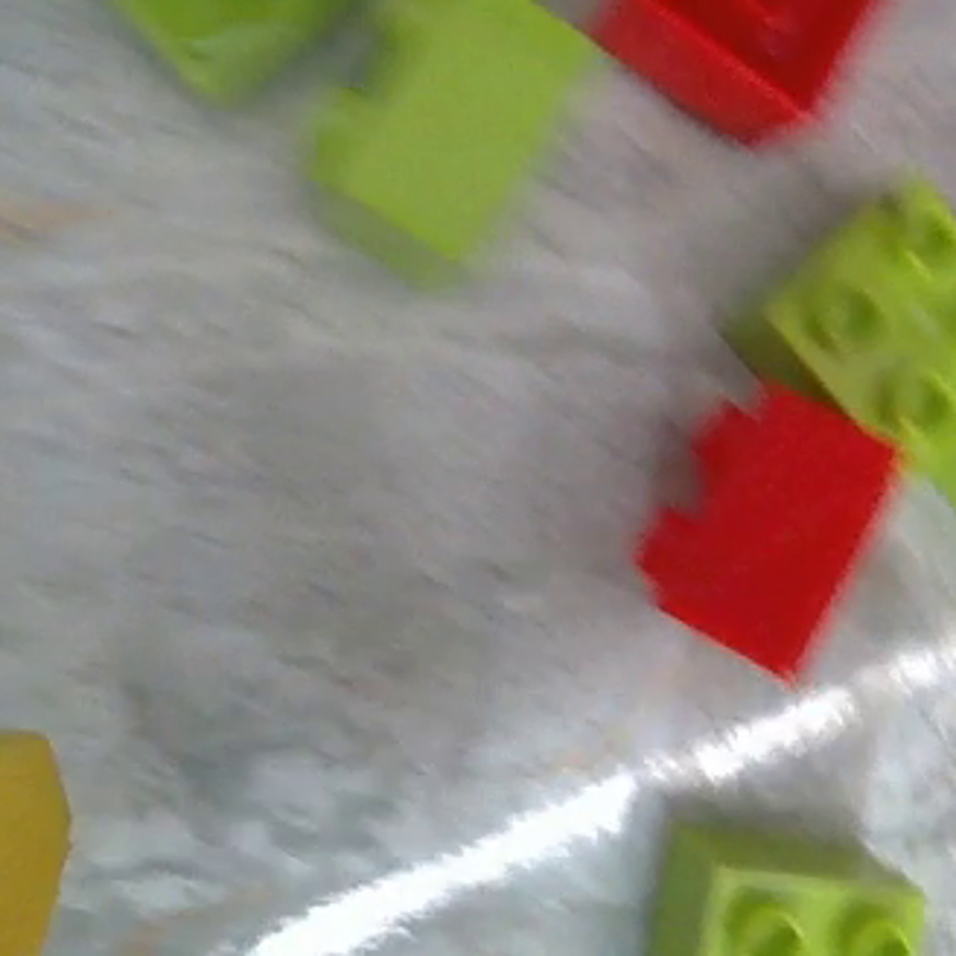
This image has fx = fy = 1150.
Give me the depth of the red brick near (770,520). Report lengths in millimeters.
140 millimeters
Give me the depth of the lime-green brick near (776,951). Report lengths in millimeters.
149 millimeters
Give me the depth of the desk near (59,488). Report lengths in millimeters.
148 millimeters
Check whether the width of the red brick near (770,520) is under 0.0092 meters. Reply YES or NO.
NO
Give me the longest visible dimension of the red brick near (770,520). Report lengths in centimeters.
3.1 centimeters
